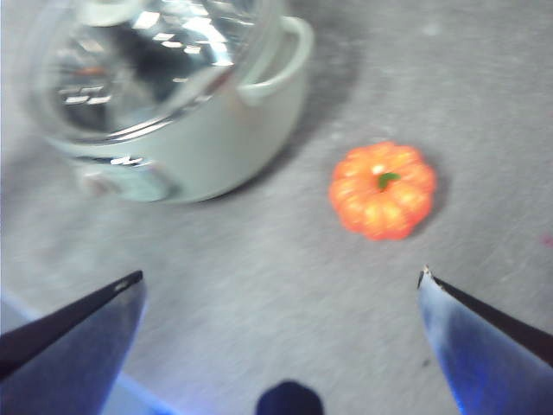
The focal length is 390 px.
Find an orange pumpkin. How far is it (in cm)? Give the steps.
Pixel: (383, 186)
Edges: (333, 178), (431, 203)
Span in the image = √((431 - 333)² + (203 - 178)²) = 101 px
True span ≈ 8.0 cm
Depth = focal length · true span / span in the image = 390 · 8.0 / 101 = 30.9 cm
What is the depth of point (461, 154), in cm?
34.9
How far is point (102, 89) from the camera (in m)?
0.424
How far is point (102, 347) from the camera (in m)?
0.080
